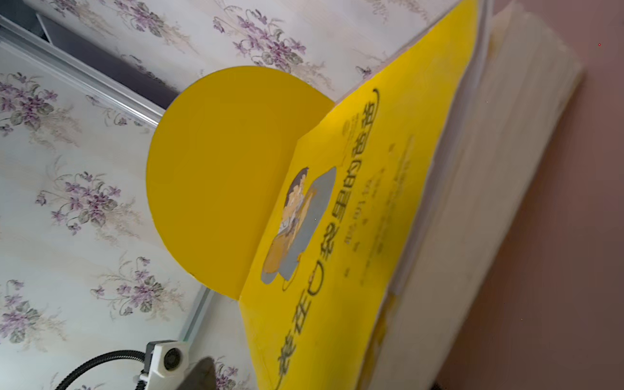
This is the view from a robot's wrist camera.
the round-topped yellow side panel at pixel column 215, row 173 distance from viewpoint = 11 in.
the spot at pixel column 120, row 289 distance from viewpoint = 26 in.
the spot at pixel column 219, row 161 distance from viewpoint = 11 in.
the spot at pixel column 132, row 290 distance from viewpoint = 26 in.
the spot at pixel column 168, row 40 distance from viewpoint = 21 in.
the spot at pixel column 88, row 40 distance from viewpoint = 26 in.
